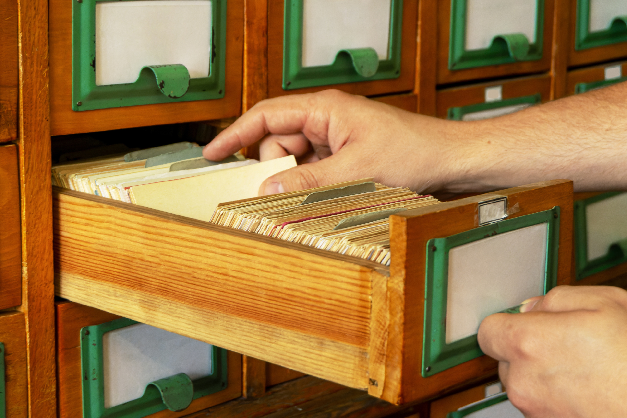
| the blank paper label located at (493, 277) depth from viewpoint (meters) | 0.643 |
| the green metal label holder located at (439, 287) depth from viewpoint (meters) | 0.612 |
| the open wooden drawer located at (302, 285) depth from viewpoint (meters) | 0.628 |
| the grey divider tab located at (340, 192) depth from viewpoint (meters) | 0.732 |
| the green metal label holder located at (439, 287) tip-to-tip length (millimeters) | 121 |
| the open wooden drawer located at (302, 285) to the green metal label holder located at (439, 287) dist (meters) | 0.078 |
